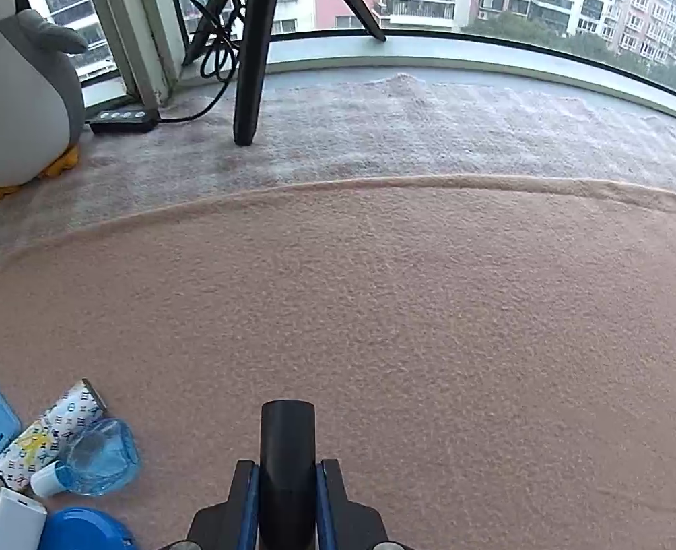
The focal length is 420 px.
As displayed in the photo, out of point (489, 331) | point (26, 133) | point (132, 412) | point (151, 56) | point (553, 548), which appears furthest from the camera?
point (151, 56)

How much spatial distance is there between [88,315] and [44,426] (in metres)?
0.07

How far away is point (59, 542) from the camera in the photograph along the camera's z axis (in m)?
0.11

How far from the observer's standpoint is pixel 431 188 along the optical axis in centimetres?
25.1

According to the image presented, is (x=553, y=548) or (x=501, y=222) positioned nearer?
(x=553, y=548)

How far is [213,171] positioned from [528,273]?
0.666ft

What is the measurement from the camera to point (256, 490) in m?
0.09

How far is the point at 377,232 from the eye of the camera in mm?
227

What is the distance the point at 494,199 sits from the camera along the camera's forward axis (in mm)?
249

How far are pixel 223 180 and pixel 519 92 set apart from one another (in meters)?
0.30

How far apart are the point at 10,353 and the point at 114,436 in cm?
10.4

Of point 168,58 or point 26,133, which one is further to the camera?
point 168,58

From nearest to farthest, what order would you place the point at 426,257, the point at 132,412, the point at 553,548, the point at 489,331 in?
1. the point at 553,548
2. the point at 132,412
3. the point at 489,331
4. the point at 426,257

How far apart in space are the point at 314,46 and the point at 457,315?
0.30 meters

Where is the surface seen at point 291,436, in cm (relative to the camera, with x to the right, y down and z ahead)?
(-1.2, 4.4, 10.8)

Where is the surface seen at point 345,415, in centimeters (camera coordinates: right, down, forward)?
(0.4, 5.8, 16.5)

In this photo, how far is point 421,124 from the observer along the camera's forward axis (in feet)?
0.99

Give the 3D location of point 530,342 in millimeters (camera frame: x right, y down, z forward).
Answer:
(96, 29, 189)

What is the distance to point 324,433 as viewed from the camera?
16.0 centimetres

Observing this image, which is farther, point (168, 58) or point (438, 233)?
point (168, 58)

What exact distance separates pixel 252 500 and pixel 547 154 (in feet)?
1.04

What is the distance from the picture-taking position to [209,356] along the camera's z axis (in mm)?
181

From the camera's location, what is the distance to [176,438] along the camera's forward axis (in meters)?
0.16
